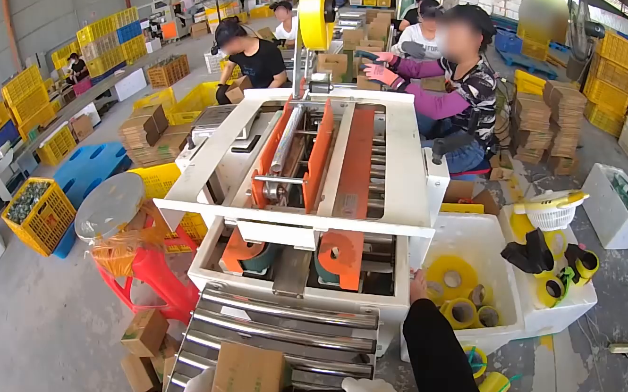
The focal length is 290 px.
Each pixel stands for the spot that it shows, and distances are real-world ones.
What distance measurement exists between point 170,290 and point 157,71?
3.915m

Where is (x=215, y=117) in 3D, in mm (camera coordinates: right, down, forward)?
(-568, -453, 1549)

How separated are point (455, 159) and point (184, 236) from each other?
1.366 metres

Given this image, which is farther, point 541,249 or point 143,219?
point 143,219

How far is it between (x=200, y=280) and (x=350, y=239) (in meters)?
0.373

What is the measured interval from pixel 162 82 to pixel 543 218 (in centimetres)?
464.2

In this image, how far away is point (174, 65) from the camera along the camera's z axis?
3733mm

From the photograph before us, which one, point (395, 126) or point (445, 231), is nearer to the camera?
point (395, 126)

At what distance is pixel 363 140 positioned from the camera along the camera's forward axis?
0.910 meters

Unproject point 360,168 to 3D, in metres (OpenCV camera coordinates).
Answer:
(0.130, -0.078, 0.794)

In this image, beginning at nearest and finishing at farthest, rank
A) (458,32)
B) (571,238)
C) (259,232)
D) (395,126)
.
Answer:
(259,232), (395,126), (571,238), (458,32)

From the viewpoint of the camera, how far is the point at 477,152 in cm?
129.4

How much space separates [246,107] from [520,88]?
3.397m

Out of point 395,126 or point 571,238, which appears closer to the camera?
point 395,126

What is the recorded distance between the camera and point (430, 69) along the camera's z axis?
1350 millimetres

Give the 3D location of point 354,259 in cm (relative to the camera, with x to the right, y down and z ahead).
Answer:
(8.2, 13.1, 58.0)

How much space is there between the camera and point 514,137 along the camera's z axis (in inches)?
73.71

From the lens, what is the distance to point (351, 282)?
1.885 ft

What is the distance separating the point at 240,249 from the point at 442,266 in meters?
0.933

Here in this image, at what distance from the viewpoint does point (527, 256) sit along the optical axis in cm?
78.5

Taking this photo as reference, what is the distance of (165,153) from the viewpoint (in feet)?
5.195

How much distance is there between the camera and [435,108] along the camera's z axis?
1047 mm

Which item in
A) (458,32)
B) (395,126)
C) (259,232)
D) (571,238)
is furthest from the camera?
(458,32)
